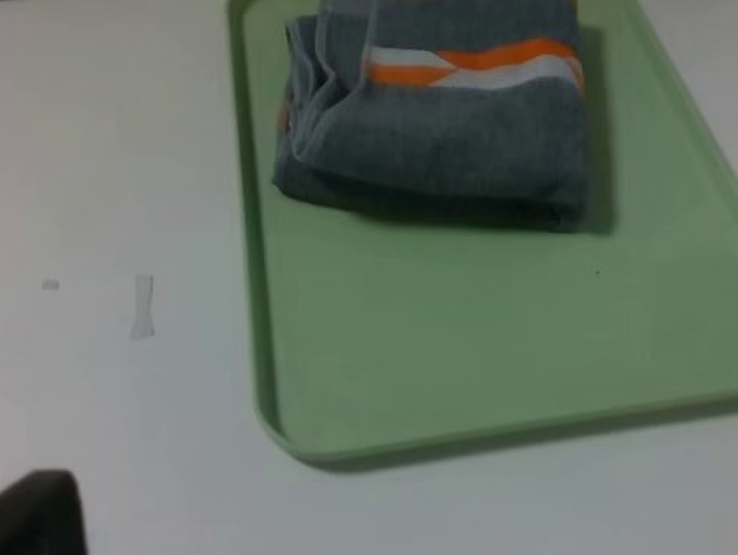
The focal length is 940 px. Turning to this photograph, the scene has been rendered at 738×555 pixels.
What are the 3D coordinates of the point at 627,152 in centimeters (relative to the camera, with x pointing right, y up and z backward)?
(14.7, 7.1, -53.2)

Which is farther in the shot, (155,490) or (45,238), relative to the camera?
(45,238)

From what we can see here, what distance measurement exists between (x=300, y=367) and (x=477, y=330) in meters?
0.088

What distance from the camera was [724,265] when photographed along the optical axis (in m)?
0.476

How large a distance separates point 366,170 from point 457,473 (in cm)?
16.3

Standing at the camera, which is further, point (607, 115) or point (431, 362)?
point (607, 115)

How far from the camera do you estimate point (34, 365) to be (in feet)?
1.505

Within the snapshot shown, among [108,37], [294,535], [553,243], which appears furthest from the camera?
[108,37]

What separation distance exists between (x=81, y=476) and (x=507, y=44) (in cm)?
31.0

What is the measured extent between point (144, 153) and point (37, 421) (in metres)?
0.176

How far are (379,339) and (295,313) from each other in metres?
0.045

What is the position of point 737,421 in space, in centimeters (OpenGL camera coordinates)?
(16.7, -6.5, -42.0)

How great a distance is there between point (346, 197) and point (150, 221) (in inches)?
4.18

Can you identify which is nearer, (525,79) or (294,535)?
(294,535)

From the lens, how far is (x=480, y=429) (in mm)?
419

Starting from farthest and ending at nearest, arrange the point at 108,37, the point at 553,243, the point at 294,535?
the point at 108,37 > the point at 553,243 > the point at 294,535

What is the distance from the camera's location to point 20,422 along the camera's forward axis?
439 millimetres

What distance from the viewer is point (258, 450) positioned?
0.423 m

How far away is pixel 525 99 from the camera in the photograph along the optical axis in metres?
0.488

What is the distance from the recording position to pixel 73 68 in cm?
60.1

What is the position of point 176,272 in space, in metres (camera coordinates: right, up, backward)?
(-0.099, 0.002, -0.491)

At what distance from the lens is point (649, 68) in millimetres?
577

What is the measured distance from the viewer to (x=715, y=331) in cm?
45.0
